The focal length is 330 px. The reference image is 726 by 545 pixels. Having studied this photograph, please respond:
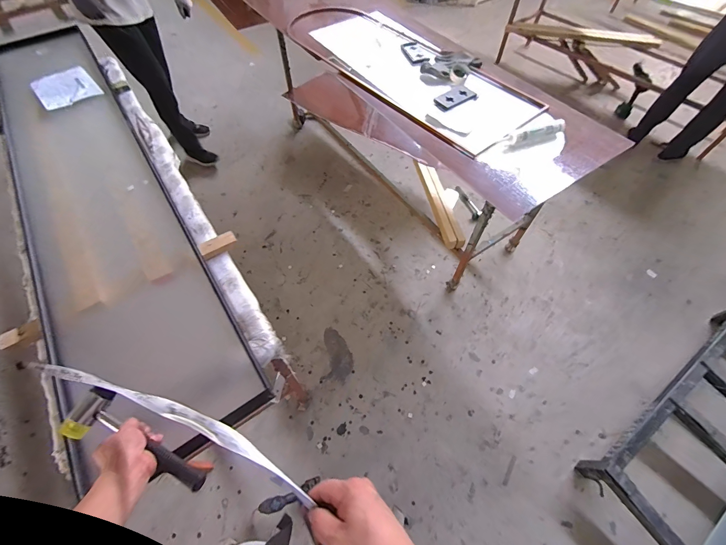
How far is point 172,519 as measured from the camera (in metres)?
1.303

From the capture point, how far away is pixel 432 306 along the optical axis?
1797mm

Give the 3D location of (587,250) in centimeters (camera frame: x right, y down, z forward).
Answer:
(141.2, -14.0, 206.1)

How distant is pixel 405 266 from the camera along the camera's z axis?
194.3cm

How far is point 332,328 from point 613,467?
1290 mm

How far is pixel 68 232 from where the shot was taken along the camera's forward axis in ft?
3.284

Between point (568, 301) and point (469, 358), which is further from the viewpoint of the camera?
point (568, 301)

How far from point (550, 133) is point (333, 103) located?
1.496m

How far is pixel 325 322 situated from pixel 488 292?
3.081 feet

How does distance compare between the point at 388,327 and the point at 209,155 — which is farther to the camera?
the point at 209,155

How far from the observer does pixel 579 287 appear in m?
1.901

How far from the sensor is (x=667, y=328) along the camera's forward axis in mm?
1720

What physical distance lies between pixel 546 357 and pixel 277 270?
5.029 ft

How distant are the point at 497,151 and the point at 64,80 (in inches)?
73.48

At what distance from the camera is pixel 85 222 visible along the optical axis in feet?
3.347

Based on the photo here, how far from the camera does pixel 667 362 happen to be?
1.620 metres

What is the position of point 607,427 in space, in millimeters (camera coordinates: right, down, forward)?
(1117, 710, 1498)

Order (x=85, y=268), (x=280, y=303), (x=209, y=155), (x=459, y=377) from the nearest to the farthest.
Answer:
1. (x=85, y=268)
2. (x=459, y=377)
3. (x=280, y=303)
4. (x=209, y=155)

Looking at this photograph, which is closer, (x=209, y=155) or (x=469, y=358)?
(x=469, y=358)

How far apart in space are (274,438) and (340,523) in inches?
48.58

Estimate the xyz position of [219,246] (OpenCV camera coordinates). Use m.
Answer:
(-0.440, -0.081, 1.006)

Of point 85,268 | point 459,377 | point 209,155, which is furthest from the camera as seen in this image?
point 209,155

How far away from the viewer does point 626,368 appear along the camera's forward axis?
1.708 m
